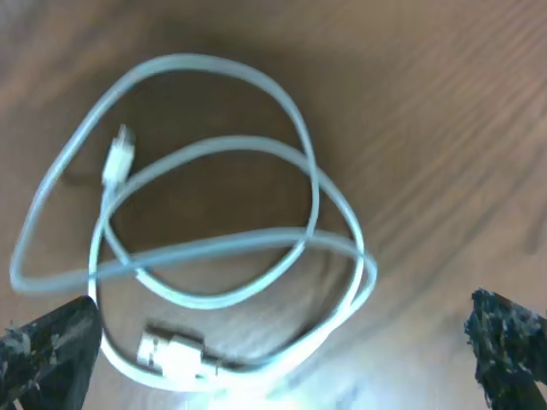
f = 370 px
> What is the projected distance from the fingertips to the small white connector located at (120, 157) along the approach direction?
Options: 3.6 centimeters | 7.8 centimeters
7.8 centimeters
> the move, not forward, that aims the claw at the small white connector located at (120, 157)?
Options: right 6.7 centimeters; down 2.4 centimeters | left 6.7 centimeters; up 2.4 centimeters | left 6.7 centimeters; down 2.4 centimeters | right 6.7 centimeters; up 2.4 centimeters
left 6.7 centimeters; up 2.4 centimeters
